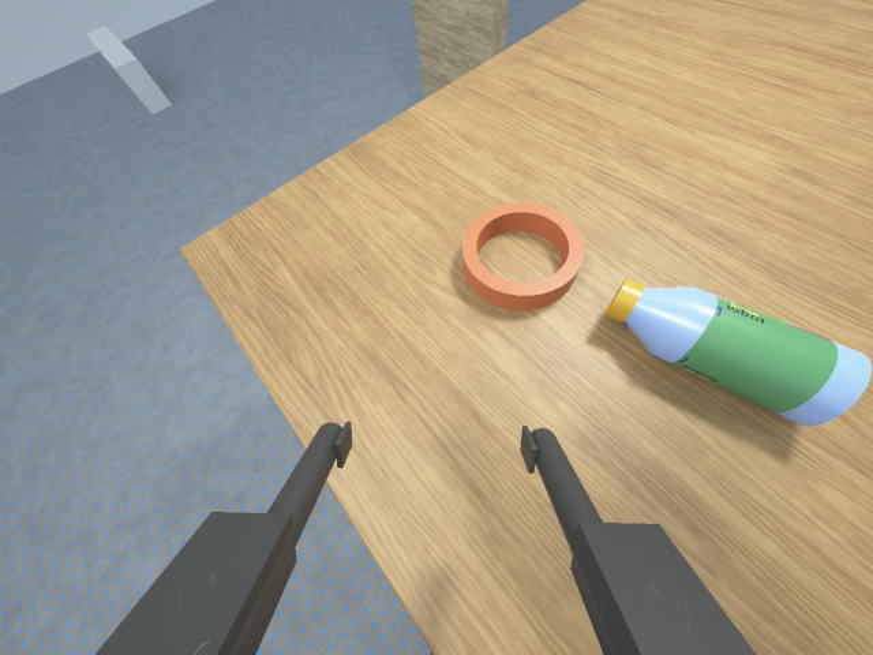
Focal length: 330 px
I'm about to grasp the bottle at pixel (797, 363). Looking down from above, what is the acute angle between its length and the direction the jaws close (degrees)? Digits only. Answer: 33
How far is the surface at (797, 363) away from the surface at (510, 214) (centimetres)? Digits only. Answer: 21.4
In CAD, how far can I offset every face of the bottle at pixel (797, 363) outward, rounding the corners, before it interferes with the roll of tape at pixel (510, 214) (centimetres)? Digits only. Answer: 3.2
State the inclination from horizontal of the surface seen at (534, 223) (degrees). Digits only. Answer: 90
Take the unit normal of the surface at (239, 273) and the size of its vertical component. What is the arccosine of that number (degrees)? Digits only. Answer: 0
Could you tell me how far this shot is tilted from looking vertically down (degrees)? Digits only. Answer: 28
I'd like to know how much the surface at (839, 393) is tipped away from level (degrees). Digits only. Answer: 37
